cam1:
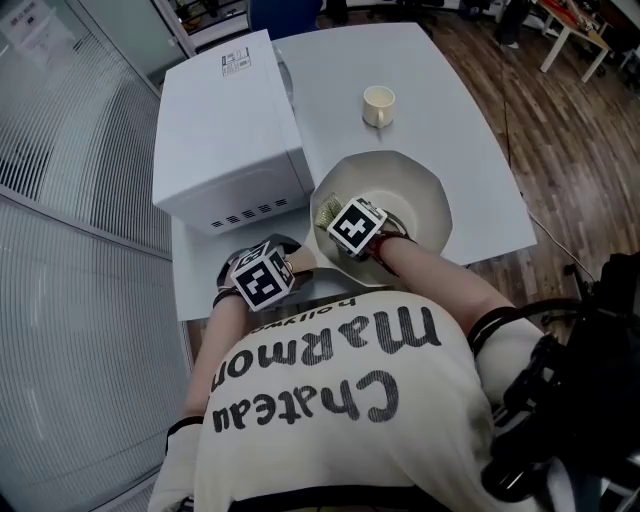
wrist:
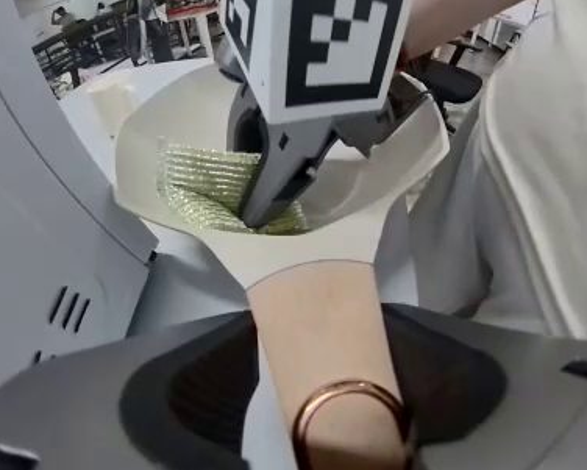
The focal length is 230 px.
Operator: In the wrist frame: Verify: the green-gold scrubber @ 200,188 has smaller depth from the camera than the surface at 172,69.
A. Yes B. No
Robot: A.
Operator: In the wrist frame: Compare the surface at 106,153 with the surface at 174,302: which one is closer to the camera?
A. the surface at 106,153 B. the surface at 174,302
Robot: B.
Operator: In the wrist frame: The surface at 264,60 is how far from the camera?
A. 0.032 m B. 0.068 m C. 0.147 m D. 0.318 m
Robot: B.
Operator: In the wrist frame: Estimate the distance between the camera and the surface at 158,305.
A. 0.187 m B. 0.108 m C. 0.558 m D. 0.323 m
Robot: A.
